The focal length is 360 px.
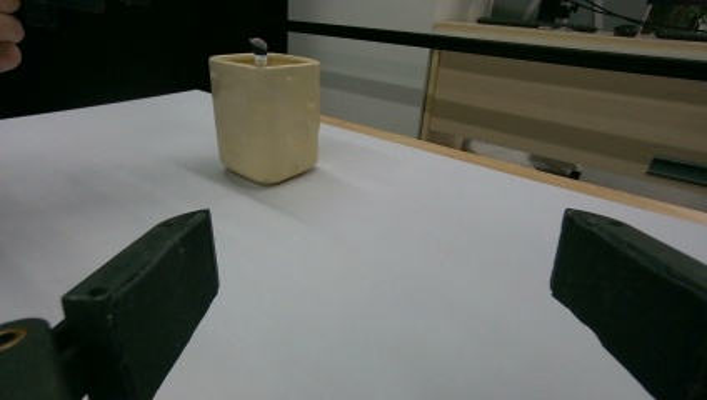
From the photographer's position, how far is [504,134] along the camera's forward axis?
1.41 m

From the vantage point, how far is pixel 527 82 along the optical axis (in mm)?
1290

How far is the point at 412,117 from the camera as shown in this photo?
1.56 m

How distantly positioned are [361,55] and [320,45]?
21.4 centimetres

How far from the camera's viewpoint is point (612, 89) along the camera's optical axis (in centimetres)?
115.0

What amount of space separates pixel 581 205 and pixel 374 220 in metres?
0.21

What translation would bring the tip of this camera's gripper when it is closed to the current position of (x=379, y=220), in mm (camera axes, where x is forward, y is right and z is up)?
(189, 13, -11)

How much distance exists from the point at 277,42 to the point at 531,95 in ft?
3.11

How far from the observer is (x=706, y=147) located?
1077 mm

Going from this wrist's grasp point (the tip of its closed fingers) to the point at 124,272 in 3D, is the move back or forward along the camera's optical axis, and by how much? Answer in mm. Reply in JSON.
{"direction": "back", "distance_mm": 47}

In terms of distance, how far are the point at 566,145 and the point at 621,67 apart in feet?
1.54

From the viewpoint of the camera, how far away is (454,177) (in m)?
0.39

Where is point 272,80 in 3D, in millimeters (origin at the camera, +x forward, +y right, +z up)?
(297, -66, 98)

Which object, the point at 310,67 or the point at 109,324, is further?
the point at 310,67

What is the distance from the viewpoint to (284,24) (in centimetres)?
134.2

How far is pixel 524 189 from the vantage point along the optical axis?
37.5 centimetres

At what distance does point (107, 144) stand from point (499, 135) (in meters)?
1.34

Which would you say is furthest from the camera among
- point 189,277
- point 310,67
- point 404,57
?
point 404,57

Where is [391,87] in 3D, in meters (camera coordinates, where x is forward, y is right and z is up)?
(1.553, 0.164, 0.482)

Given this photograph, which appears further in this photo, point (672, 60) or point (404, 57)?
point (404, 57)

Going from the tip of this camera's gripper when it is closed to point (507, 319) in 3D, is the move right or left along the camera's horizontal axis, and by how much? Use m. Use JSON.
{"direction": "right", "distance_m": 0.081}

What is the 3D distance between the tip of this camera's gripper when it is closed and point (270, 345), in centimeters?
11.1

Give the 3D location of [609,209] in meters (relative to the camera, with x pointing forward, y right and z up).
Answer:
(0.344, 0.245, -0.009)

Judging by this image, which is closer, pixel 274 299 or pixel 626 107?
pixel 274 299

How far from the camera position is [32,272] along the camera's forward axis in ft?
0.73

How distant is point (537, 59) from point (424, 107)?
59.1 cm

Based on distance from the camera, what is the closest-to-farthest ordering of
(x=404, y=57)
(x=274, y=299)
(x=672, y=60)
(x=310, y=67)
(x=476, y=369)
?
1. (x=476, y=369)
2. (x=274, y=299)
3. (x=310, y=67)
4. (x=672, y=60)
5. (x=404, y=57)
